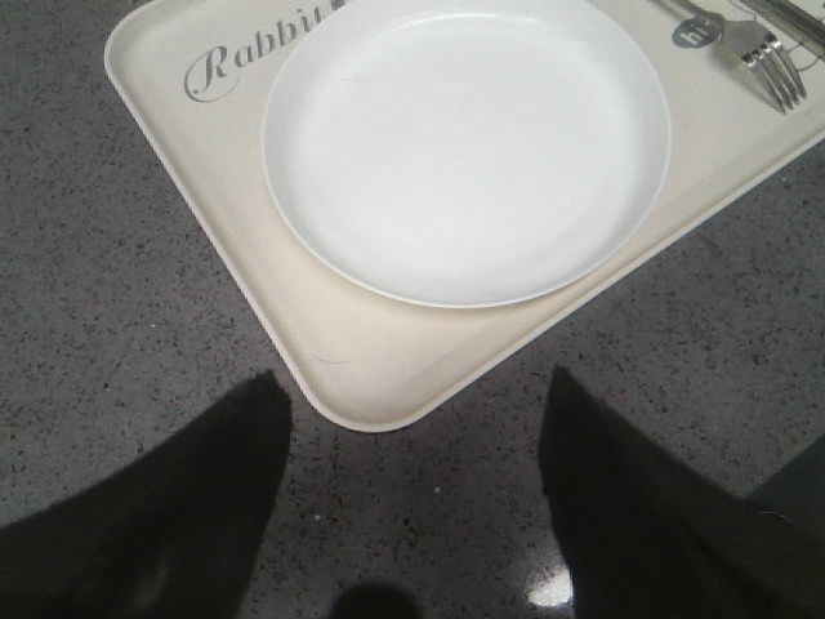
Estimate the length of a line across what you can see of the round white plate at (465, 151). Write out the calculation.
Actual size ≈ 18.2 cm
Opposite edges: (263, 153), (668, 153)
Size in pixels = 668 − 263 = 405 px
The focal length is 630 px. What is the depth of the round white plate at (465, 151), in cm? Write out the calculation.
Depth = focal length × actual size ÷ size in pixels = 630 × 18.2 ÷ 405 = 28.3 cm
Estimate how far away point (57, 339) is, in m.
0.28
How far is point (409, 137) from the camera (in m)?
0.31
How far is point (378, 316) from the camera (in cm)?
27.2
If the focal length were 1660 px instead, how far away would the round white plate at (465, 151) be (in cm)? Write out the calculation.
Depth = focal length × actual size ÷ size in pixels = 1660 × 18.2 ÷ 405 = 74.6 cm
